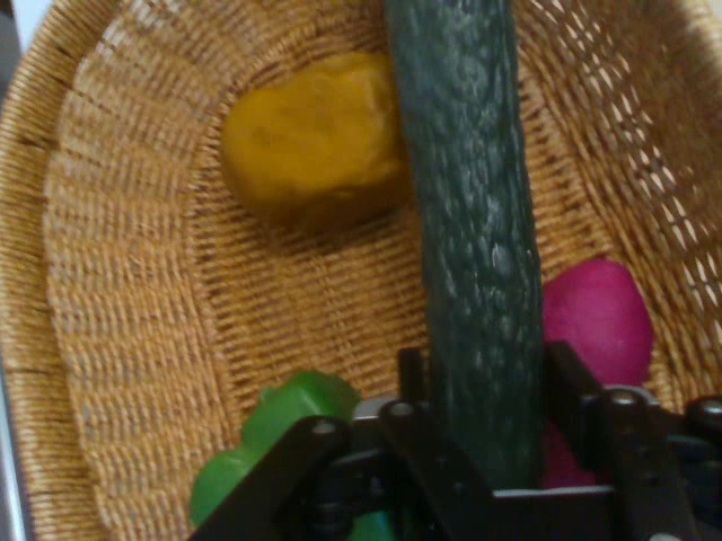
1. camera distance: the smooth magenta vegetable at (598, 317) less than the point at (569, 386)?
no
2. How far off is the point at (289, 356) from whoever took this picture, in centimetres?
The depth is 28.7 centimetres.
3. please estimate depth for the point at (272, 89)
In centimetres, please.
Its depth is about 25.5 centimetres.
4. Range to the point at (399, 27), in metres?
Approximately 0.176 metres.
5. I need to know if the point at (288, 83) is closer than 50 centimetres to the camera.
yes
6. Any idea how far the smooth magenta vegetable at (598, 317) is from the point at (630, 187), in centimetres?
Roughly 6.5 centimetres in a straight line.
